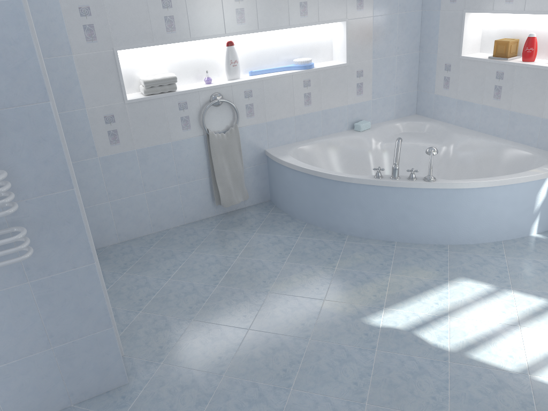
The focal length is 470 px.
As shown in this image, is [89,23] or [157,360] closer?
[157,360]

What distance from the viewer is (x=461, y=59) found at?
374 cm

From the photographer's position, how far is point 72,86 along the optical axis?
2.98 meters

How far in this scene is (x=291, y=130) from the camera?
3813 mm

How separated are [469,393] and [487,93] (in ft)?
7.91

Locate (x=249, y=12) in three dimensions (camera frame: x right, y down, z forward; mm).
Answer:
(-174, -1352, 3317)

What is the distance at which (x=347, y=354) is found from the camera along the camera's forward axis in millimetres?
2298

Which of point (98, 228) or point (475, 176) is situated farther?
point (475, 176)

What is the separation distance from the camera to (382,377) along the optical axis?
215cm

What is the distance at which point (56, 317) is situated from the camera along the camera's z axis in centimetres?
196

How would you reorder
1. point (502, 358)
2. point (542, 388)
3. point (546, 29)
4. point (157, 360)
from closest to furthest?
point (542, 388), point (502, 358), point (157, 360), point (546, 29)

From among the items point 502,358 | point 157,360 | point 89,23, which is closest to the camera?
point 502,358

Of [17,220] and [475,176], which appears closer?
[17,220]

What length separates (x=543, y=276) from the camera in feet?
8.99

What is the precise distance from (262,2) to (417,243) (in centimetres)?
198

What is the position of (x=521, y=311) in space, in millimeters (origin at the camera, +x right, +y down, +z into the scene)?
(1294, 555, 2480)

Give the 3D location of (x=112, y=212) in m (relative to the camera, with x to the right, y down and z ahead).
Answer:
(-1.15, 0.05, 3.38)

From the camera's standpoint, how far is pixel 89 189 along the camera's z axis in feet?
10.7

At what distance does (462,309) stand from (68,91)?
2.66 meters

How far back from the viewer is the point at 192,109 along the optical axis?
11.1 ft

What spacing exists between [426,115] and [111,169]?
273 centimetres

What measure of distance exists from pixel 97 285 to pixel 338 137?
2.50 m

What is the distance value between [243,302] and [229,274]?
310 millimetres
